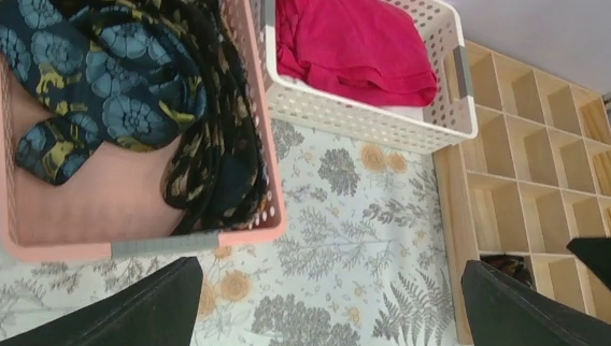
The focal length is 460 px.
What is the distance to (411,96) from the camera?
0.60m

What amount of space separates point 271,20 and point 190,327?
0.40 m

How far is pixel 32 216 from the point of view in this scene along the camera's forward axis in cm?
39.2

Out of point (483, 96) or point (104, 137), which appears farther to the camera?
point (483, 96)

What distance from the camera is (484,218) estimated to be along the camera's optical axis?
26.05 inches

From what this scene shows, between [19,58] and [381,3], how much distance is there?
426 mm

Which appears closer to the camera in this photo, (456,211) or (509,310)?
(509,310)

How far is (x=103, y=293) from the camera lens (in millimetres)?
399

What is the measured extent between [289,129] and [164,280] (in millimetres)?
438

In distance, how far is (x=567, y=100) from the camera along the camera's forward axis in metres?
0.82

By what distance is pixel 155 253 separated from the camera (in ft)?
1.15

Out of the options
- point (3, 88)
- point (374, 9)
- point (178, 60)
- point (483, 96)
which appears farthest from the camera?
point (483, 96)

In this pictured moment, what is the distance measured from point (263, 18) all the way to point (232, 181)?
175mm

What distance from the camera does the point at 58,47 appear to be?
15.81 inches

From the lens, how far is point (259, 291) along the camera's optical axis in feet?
1.53

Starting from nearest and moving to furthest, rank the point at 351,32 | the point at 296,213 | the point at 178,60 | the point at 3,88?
the point at 3,88 → the point at 178,60 → the point at 296,213 → the point at 351,32

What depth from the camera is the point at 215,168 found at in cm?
44.8

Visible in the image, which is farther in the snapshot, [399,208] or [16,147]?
[399,208]

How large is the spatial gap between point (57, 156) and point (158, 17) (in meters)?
0.17

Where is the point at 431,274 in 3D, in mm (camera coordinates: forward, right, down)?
(583, 165, 132)

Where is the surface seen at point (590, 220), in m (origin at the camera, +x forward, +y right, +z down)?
(0.741, 0.482, 0.080)

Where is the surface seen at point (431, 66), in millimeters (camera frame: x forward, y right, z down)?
(660, 181, -152)

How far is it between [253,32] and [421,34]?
12.43 inches
